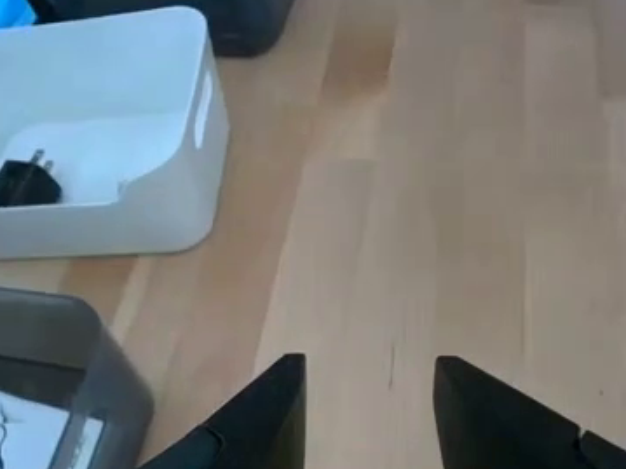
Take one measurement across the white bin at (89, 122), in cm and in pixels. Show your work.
Real span ≈ 15.0 cm
Edge pixels: (35, 27), (51, 256)
Span in the image = √((51 − 35)² + (256 − 27)²) = 230 px
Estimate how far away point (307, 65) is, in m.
0.420
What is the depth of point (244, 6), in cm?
39.7
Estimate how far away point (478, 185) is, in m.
0.341
